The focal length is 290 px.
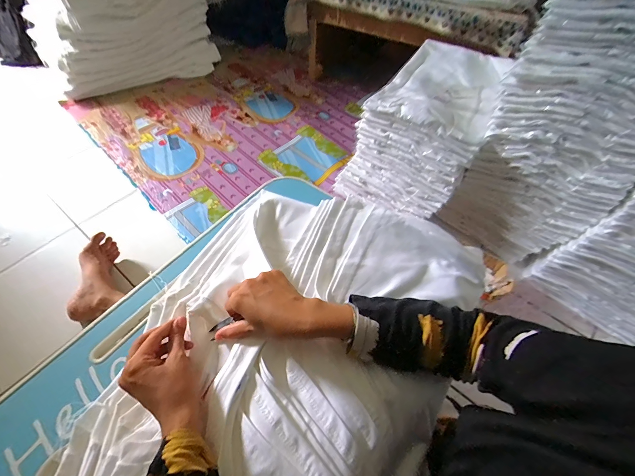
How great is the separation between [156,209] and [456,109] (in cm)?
82.3

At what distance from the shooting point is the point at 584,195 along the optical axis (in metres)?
0.546

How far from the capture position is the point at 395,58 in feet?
3.514

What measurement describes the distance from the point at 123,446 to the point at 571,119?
0.779 m

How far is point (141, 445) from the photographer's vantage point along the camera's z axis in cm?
32.4

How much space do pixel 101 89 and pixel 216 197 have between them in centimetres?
74.9

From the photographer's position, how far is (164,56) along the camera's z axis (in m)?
1.237

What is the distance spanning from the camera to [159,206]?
868 mm

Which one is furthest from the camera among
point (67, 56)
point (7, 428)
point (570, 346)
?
point (67, 56)

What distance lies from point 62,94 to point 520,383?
1.620m

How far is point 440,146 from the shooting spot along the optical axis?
62.6cm

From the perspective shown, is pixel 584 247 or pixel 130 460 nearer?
pixel 130 460

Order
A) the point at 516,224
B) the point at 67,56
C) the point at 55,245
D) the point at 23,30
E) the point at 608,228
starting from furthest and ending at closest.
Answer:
the point at 23,30 → the point at 67,56 → the point at 55,245 → the point at 516,224 → the point at 608,228

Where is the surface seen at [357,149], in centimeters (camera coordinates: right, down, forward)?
(10.6, -23.4, 77.7)

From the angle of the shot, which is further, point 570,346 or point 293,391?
point 293,391

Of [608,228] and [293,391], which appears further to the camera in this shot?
[608,228]

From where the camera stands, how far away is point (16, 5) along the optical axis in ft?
3.651

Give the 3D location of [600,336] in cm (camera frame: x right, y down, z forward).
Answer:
(65.5, 22.8, 68.1)

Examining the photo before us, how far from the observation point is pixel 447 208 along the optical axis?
0.806m

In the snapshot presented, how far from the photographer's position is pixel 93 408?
0.343 m

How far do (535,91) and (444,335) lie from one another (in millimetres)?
451

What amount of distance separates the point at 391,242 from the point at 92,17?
1293 mm

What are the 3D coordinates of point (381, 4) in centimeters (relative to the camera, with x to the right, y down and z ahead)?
(20.2, -73.3, 92.6)
